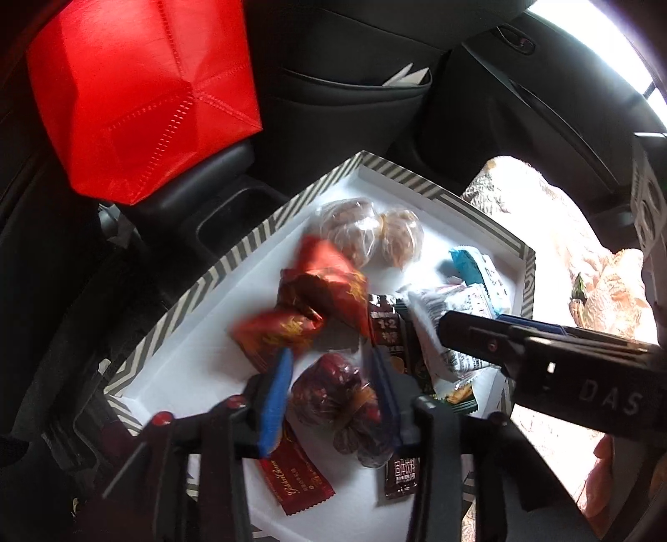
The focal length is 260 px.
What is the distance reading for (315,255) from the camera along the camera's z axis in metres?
0.157

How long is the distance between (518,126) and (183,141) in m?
0.695

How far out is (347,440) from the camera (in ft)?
0.407

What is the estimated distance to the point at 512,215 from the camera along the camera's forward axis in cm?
27.6

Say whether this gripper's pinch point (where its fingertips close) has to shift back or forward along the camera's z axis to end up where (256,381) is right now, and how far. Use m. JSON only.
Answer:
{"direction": "back", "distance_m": 0.038}

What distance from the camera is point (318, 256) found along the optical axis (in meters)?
0.157

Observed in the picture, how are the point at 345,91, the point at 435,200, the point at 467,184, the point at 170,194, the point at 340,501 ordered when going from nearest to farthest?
the point at 340,501 < the point at 170,194 < the point at 345,91 < the point at 435,200 < the point at 467,184

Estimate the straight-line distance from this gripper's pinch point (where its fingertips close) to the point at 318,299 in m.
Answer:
0.034

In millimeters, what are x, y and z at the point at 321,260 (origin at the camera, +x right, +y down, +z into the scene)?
(-4, -16, 155)

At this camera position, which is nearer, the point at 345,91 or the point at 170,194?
the point at 170,194

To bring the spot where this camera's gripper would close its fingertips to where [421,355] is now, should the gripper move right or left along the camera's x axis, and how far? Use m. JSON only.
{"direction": "right", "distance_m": 0.064}

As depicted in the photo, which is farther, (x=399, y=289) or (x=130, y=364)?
(x=399, y=289)

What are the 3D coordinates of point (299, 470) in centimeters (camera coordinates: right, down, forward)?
(-1.7, 10.8, 12.2)

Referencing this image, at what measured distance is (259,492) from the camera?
11.6 centimetres

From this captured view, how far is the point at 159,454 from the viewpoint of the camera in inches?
1.91

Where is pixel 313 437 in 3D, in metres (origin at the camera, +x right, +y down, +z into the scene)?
(-0.010, 0.094, 0.139)

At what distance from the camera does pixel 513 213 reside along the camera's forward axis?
278mm

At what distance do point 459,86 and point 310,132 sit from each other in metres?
0.527

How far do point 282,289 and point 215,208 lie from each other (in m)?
0.125

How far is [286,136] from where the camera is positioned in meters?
0.218

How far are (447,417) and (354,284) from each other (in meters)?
0.100

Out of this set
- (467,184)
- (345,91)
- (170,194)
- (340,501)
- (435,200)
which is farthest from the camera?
(467,184)

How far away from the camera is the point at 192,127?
13.3 centimetres

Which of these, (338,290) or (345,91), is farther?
(345,91)

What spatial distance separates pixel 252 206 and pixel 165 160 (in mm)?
98

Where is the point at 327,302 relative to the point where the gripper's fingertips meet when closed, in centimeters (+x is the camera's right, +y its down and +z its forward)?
(0.0, -2.5, 2.0)

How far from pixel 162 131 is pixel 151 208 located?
2.62 inches
